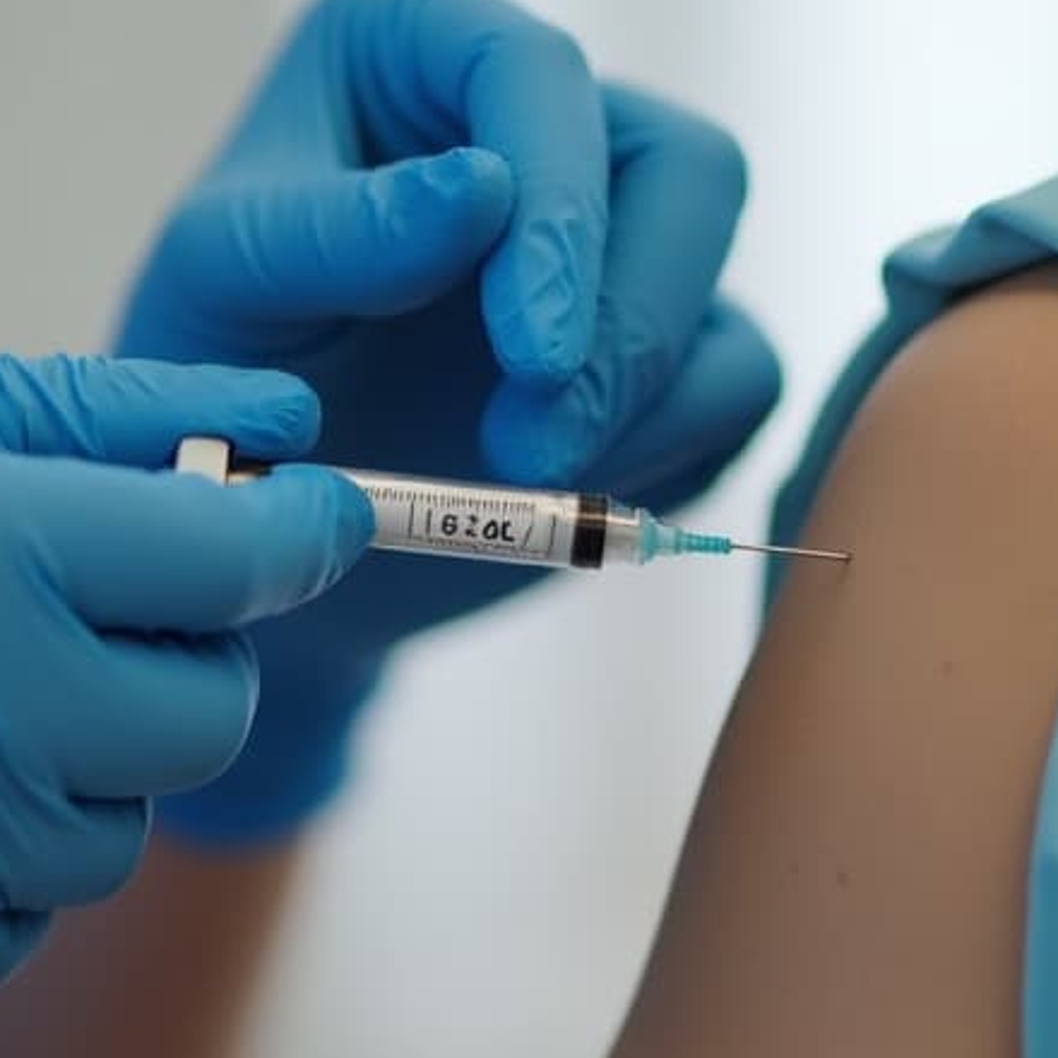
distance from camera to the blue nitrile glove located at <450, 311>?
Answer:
~0.498 meters.
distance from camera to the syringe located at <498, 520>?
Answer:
~0.424 meters.
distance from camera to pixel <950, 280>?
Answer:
~0.411 meters.
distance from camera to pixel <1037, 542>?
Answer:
~0.371 meters.
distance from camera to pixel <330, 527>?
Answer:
~0.409 meters.
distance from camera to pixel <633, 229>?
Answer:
~0.484 meters.
